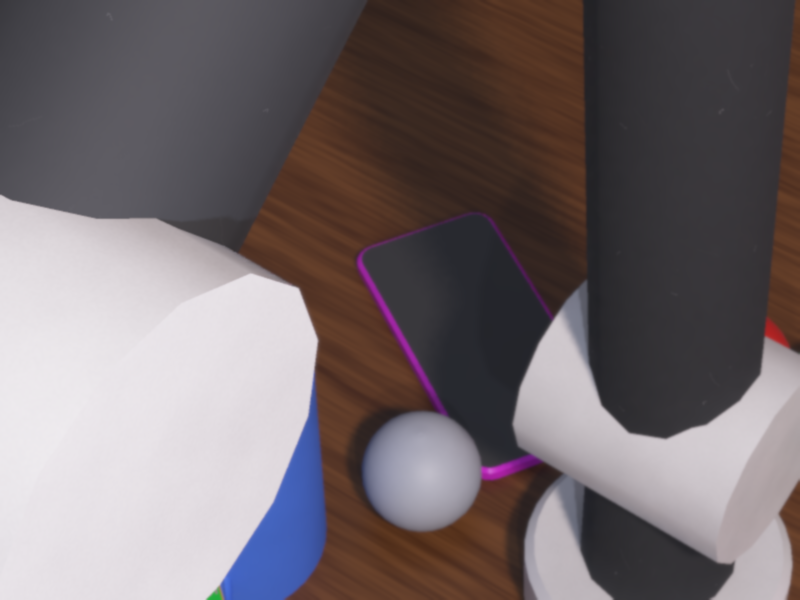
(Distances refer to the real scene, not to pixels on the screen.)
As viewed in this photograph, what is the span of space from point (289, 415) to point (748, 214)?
36.3 centimetres

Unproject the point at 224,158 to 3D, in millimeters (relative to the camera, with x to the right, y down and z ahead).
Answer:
(-32, -26, 426)

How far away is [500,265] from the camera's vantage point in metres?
1.14

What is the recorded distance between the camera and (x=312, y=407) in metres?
0.97

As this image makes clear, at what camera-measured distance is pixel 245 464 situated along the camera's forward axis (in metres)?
0.44

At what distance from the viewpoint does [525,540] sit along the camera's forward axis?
100.8cm

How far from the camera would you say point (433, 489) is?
3.324 feet

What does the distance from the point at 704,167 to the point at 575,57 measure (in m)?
0.50

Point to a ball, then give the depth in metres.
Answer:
(421, 471), 1.012 metres

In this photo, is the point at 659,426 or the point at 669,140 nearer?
the point at 669,140

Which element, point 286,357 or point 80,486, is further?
point 286,357

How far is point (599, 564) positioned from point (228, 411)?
0.57 metres

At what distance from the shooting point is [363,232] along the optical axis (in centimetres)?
116.9

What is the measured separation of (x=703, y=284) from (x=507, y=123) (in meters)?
0.43

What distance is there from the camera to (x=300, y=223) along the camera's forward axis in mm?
1174

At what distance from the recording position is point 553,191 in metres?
1.18

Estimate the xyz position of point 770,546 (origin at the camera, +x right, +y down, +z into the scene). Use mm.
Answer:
(160, 106, 999)
